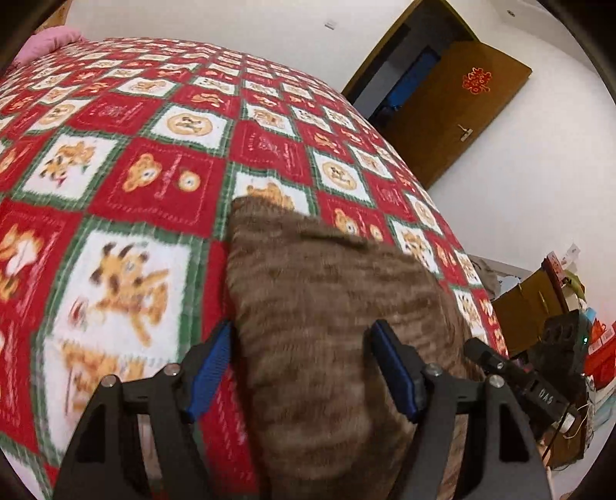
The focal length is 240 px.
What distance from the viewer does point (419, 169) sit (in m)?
1.851

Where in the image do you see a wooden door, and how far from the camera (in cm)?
[462, 108], 135.9 cm

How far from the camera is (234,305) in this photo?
109mm

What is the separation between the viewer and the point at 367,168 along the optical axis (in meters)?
0.329

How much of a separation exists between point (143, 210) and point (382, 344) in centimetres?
15.7

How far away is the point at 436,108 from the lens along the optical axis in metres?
1.603

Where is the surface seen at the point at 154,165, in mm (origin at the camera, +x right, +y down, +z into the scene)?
(-114, -75, 145)

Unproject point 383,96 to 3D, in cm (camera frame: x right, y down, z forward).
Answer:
(127.6, -259.2, 285.4)

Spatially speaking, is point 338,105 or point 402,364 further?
point 338,105

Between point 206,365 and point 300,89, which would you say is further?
point 300,89

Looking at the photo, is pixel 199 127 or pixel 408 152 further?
pixel 408 152

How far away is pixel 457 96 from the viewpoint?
4.524 feet

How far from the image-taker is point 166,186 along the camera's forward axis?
0.462 ft

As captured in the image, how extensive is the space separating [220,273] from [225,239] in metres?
0.026

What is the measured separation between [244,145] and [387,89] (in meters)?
3.848

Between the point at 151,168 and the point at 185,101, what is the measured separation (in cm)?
16.7

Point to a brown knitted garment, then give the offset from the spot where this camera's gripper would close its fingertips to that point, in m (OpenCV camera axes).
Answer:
[327,300], offset (0.015, -0.014, -0.004)

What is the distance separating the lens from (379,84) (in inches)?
103.79

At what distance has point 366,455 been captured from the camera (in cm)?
7.9
